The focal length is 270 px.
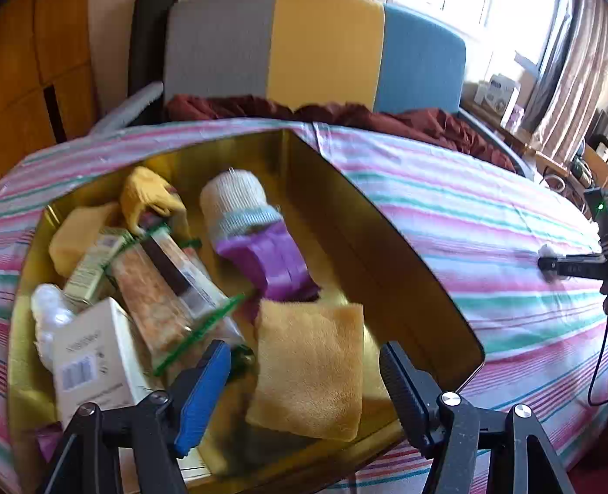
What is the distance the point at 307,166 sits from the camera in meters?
0.253

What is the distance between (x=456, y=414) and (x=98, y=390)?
14.0cm

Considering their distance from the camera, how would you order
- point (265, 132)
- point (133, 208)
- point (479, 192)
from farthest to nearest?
point (479, 192) > point (265, 132) > point (133, 208)

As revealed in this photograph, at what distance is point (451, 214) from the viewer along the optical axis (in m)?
0.295

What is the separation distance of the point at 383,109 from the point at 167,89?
30.71 inches

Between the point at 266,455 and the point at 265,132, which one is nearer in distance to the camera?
the point at 266,455

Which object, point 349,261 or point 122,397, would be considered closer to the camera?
point 122,397

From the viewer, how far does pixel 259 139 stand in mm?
262

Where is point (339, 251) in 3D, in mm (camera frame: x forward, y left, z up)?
(224, -30, -4)

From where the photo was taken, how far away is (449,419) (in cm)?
5.9

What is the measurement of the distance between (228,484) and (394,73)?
108.3 cm

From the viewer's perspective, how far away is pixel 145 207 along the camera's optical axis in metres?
0.182

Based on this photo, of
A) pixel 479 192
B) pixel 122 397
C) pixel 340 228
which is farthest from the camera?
pixel 479 192

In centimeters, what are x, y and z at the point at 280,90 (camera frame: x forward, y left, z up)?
(80.3, 7.9, 53.8)

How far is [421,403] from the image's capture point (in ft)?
0.222

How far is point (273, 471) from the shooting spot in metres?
0.107

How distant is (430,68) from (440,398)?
3.593ft

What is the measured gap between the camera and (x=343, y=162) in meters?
0.337

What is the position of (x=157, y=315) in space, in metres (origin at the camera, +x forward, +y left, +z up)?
(0.121, 0.076, -0.034)

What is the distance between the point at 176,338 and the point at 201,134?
0.345 metres

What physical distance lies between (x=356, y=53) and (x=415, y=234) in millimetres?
815

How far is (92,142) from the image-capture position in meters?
0.366
